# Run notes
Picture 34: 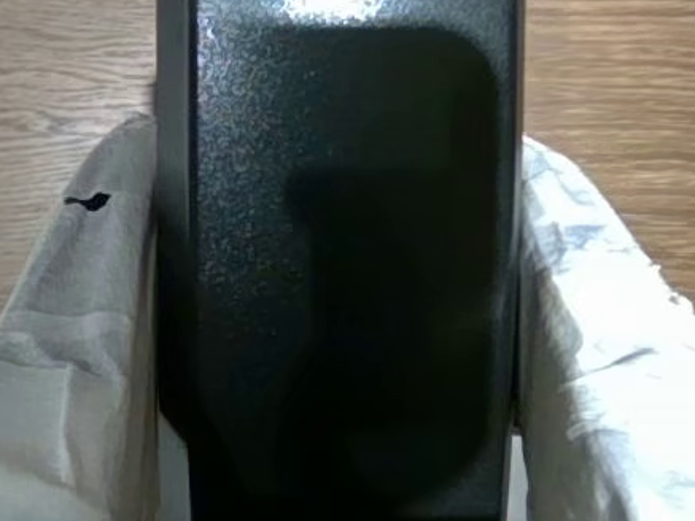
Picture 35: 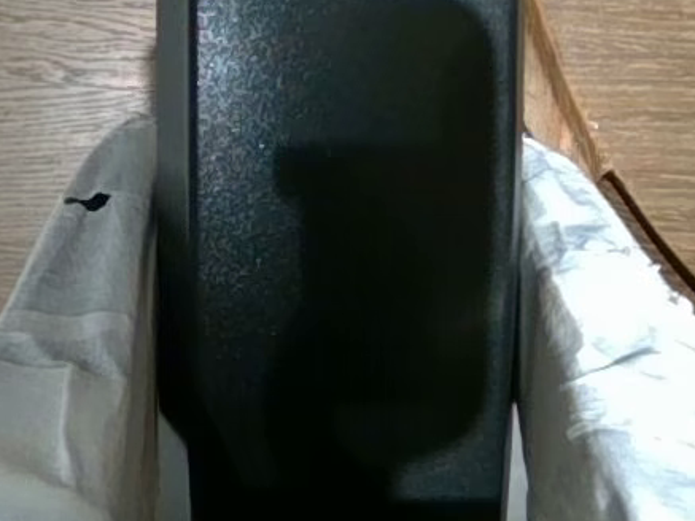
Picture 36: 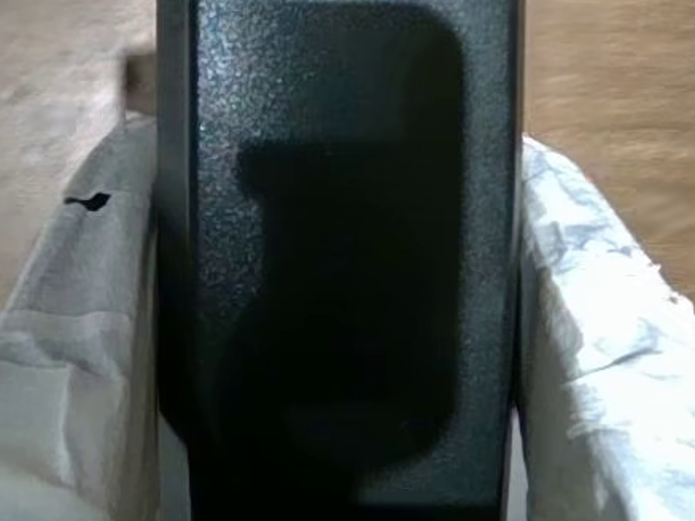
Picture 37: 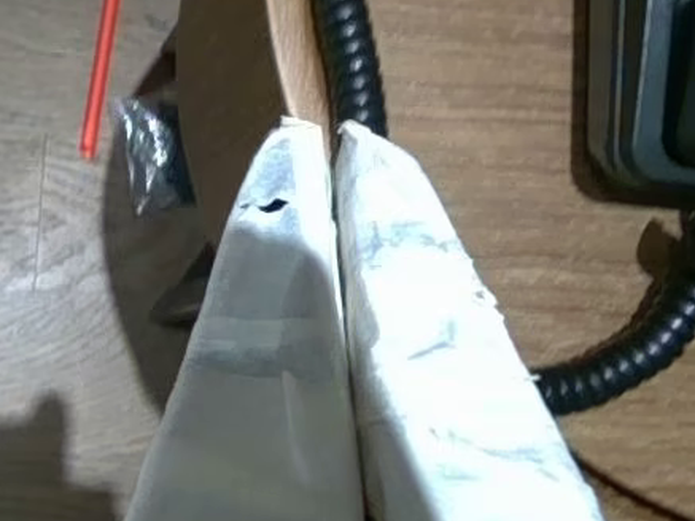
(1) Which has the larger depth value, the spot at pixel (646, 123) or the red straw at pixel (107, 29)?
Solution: red straw at pixel (107, 29)
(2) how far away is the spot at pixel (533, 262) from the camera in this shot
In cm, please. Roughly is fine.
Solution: 33
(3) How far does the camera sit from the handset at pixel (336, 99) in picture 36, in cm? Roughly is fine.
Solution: 9
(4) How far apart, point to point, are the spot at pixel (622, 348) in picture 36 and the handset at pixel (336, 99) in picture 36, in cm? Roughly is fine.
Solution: 3
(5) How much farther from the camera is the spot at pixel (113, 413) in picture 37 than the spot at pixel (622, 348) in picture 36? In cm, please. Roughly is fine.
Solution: 78
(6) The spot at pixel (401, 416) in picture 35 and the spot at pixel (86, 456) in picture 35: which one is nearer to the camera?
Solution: spot at pixel (86, 456) in picture 35
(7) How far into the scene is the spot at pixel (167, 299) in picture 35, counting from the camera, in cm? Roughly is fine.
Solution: 9
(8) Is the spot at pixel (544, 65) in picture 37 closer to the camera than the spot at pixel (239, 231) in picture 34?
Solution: No.
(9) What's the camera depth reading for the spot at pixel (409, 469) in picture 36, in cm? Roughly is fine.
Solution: 9
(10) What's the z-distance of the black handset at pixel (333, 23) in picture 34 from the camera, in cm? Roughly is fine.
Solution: 9
